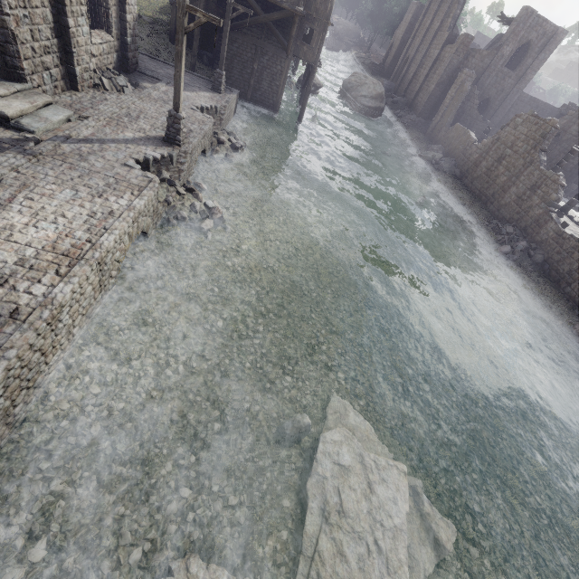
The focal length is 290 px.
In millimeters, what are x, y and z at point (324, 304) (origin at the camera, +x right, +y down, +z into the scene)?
(1480, 634, 12305)

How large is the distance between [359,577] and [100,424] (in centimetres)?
667

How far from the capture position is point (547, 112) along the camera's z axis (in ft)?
126

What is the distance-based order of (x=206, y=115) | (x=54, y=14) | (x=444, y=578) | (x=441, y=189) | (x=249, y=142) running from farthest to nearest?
(x=441, y=189) → (x=249, y=142) → (x=206, y=115) → (x=54, y=14) → (x=444, y=578)

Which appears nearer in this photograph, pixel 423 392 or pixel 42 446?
pixel 42 446

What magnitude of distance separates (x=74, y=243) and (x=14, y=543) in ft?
20.4

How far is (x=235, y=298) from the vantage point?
10648 millimetres

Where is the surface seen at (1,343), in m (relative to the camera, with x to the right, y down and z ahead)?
(-5.47, 1.02, 5.50)

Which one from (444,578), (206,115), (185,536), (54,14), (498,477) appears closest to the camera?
(185,536)

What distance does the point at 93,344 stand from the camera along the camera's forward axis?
7645 millimetres

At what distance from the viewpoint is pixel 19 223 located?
746cm

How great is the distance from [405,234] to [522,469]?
13883mm

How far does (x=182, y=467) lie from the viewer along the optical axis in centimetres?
673

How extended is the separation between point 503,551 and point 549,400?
25.0 feet

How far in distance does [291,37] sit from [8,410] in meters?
27.0

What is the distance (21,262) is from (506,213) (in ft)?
98.8

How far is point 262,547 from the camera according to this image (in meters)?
6.33

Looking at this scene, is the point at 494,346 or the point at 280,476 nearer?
the point at 280,476

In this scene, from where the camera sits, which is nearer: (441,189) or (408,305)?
(408,305)

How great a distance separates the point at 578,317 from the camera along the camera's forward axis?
56.7 feet

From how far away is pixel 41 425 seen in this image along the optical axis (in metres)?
6.20

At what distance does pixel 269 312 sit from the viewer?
10.9 m

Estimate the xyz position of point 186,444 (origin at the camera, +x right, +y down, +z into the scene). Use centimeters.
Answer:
(-250, 378, 705)
